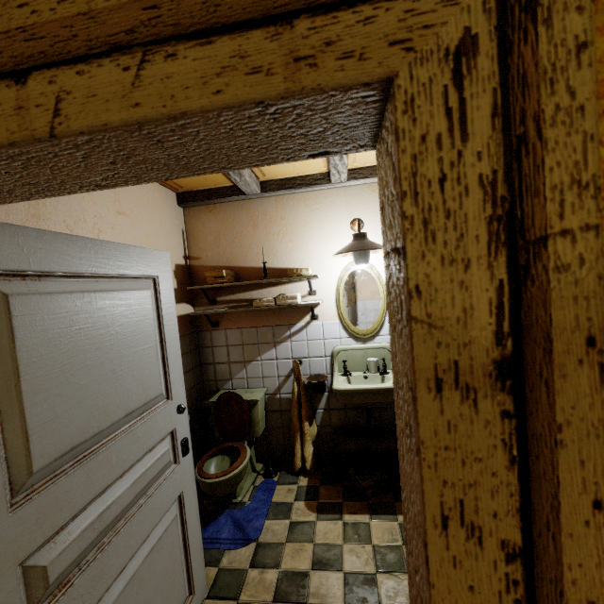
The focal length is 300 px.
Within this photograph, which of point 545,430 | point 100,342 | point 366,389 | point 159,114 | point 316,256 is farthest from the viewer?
point 316,256

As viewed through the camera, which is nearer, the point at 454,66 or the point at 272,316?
the point at 454,66

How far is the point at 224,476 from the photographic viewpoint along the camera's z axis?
8.02 feet

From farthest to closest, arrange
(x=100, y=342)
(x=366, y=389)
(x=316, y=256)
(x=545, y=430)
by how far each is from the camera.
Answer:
(x=316, y=256) → (x=366, y=389) → (x=100, y=342) → (x=545, y=430)

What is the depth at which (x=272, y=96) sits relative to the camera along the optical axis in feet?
1.39

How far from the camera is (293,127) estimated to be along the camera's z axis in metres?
0.51

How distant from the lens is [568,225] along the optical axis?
1.15 ft

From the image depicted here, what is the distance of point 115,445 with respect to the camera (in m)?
1.25

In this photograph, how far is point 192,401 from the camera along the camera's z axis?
3119mm

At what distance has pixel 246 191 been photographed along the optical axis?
115 inches

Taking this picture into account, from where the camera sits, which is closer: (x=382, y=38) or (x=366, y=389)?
(x=382, y=38)

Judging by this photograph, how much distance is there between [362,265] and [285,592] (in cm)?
237

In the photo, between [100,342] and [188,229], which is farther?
[188,229]

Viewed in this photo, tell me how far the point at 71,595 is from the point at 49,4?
61.9 inches

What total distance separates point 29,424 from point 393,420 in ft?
9.58

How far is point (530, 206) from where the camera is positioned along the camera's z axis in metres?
0.37

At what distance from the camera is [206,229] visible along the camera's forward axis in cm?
322

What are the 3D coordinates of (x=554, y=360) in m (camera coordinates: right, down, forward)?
(0.30, 0.07, 0.36)

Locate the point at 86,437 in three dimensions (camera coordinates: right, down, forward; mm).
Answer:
(-798, 501, 1118)

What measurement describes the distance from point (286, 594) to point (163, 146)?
7.99 feet

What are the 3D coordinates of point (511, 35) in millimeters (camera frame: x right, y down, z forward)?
(260, -331, 375)

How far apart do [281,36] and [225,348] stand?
3.10 m

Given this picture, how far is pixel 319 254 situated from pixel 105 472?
2414mm
